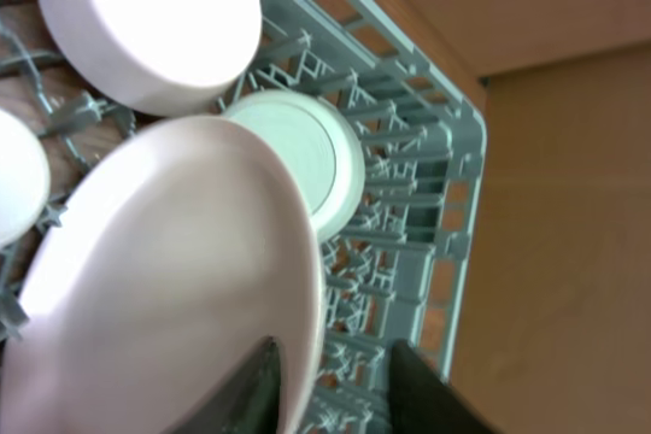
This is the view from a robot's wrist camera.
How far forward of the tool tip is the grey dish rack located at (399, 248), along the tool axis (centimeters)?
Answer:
31.5 cm.
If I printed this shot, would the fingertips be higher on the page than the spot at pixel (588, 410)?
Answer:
Yes.
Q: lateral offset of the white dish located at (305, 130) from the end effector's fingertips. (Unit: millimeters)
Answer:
Left 18 mm.
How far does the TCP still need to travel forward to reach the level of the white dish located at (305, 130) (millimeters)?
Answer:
169 mm.
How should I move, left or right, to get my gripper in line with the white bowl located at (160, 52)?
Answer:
Left.
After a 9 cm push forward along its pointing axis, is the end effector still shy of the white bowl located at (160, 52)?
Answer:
Yes.
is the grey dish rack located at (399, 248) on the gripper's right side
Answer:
Yes.
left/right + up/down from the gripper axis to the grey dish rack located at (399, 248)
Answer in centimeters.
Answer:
Right 7.3 cm; down 14.7 cm.
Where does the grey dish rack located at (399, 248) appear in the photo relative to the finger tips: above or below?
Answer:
Above.
